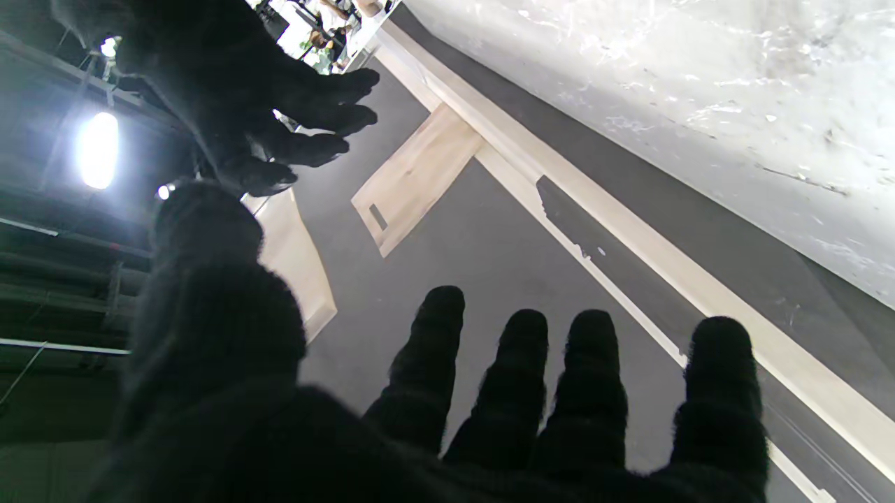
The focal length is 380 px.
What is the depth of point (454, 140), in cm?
70.8
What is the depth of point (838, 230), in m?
0.29
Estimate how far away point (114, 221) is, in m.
2.05
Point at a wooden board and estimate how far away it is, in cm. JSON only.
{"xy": [408, 184], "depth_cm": 73.7}
